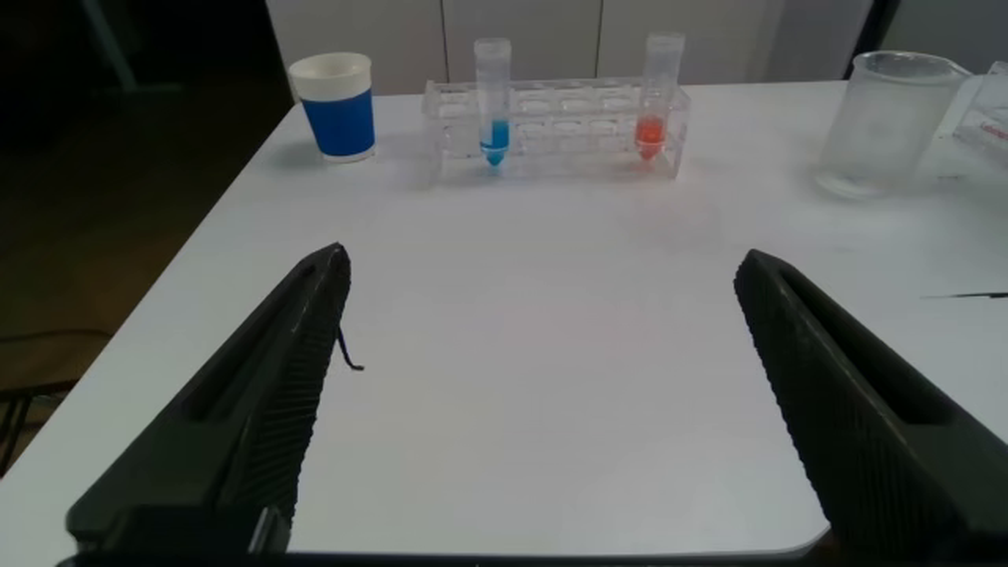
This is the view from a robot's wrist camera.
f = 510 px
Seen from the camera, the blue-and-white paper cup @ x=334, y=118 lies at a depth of 49.2 cm.
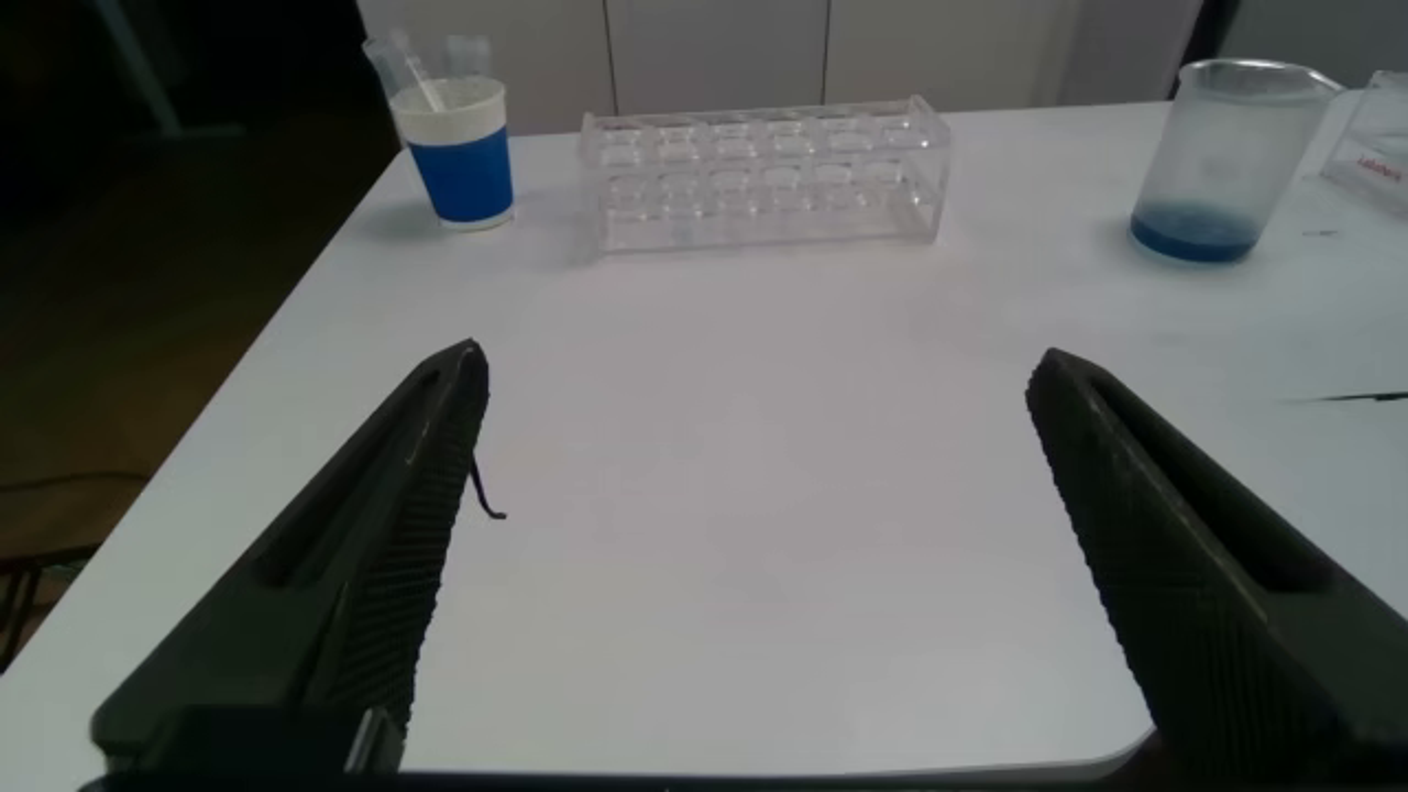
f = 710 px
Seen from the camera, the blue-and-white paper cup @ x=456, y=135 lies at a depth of 47.4 cm.
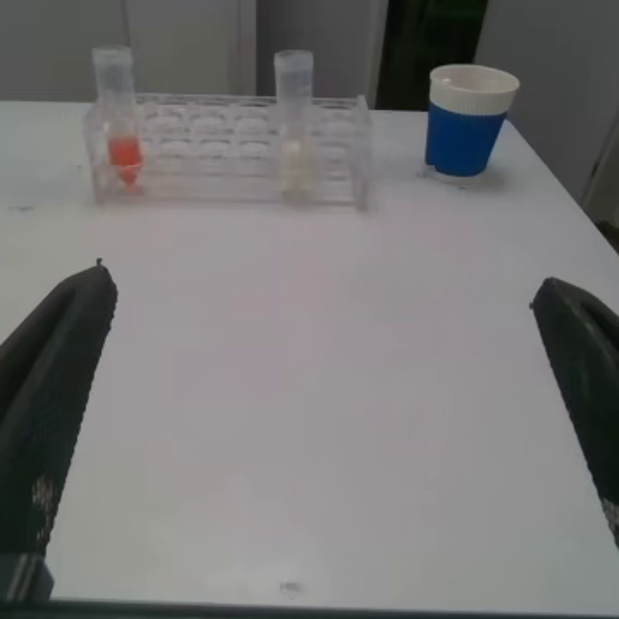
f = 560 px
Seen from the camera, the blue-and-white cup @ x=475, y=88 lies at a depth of 51.4 cm.
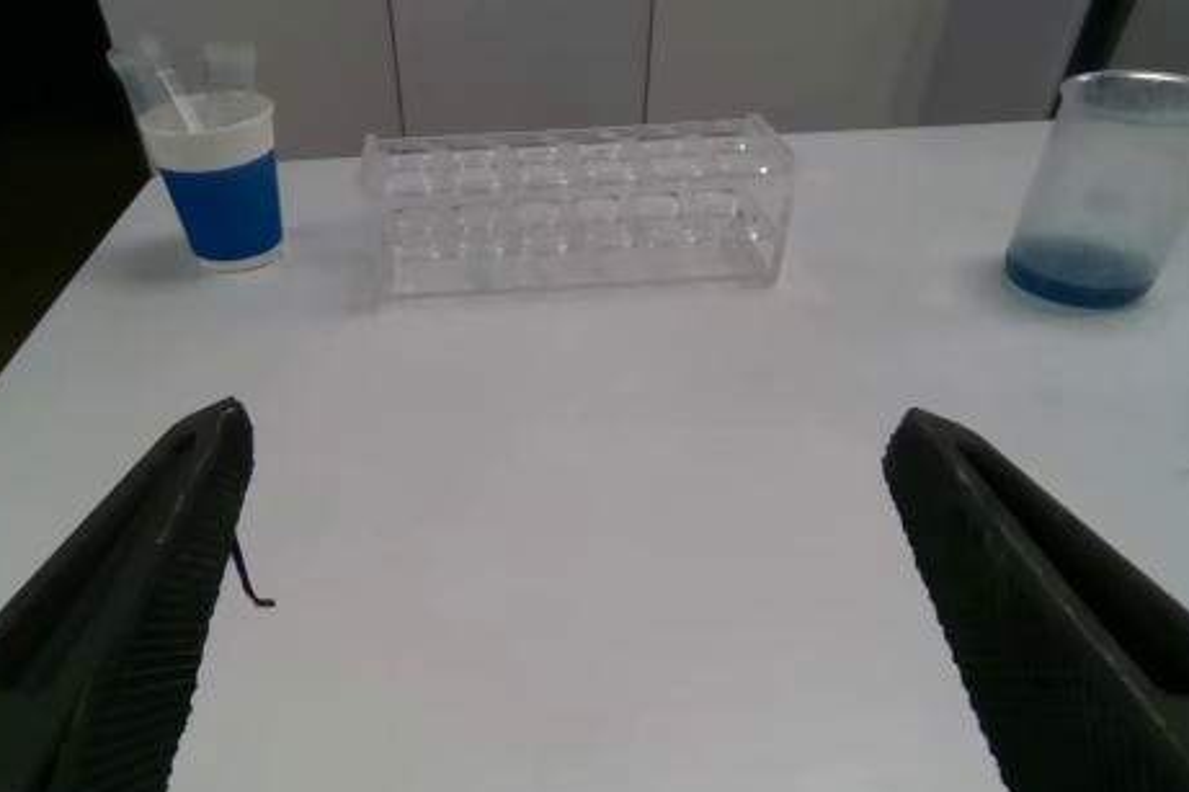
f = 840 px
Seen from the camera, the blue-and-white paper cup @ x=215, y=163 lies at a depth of 47.7 cm.
